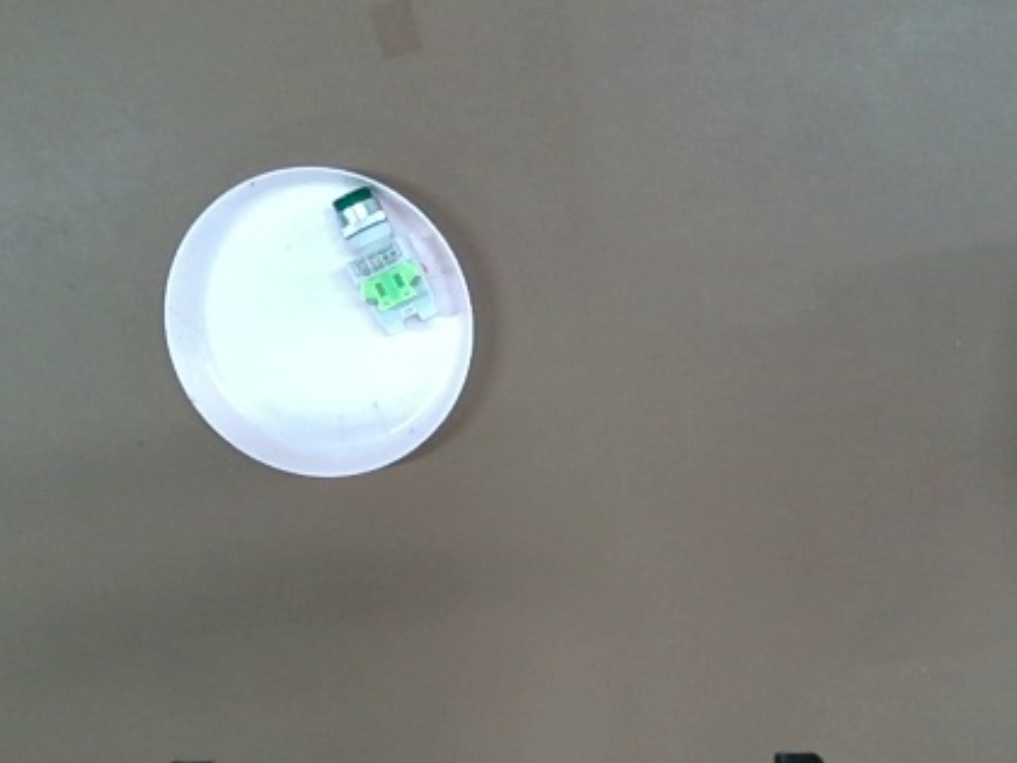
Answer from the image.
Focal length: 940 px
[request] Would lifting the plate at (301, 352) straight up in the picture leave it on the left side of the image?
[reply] Yes
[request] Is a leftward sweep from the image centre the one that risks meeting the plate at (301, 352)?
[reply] Yes
